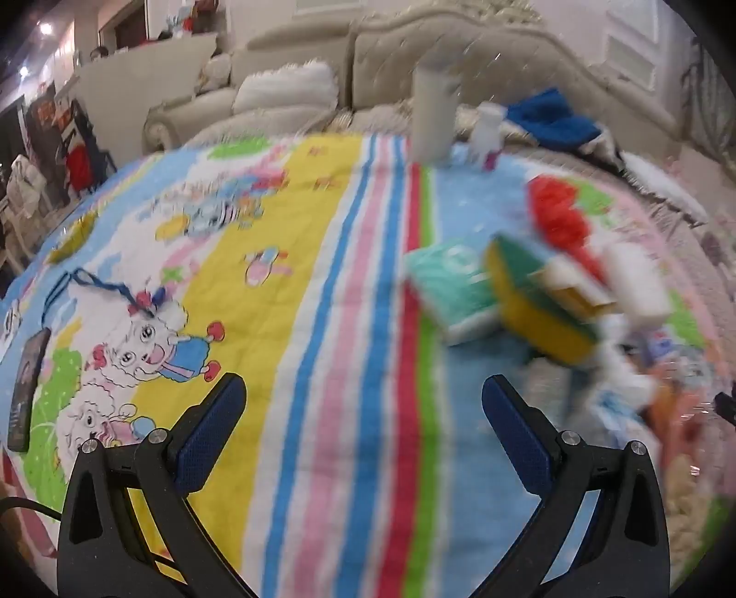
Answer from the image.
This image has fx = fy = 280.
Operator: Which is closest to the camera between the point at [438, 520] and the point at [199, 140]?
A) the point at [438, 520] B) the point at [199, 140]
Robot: A
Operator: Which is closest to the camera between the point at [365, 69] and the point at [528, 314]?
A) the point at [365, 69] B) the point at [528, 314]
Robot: B
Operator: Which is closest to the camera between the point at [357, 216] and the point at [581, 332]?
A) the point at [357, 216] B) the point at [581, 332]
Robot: B
